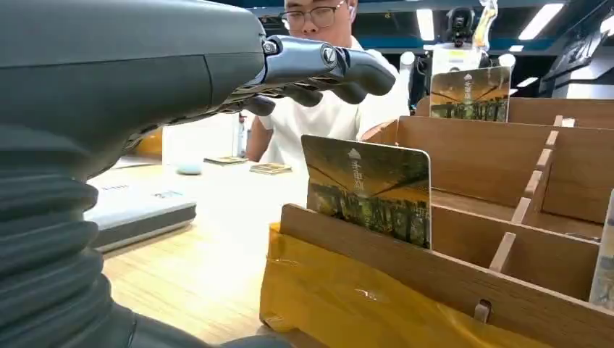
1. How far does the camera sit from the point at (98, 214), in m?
0.234 m
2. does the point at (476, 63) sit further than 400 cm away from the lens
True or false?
False
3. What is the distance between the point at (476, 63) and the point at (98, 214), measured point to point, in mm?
1996 mm
